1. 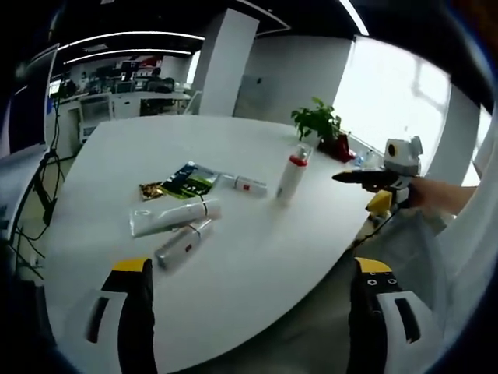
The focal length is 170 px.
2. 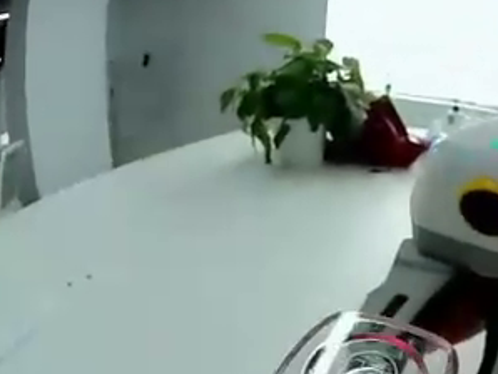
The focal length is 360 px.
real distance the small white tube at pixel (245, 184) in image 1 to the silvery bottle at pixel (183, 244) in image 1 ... 237mm
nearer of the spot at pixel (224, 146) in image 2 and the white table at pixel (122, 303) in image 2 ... the white table at pixel (122, 303) in image 2
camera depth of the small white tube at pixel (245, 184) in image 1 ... 430mm
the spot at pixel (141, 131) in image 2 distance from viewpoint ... 3402mm
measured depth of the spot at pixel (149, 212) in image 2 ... 677mm
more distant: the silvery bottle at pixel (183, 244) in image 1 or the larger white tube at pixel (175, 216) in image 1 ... the larger white tube
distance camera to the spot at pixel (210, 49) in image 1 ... 2034mm
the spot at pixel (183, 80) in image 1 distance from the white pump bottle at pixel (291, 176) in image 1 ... 6762mm
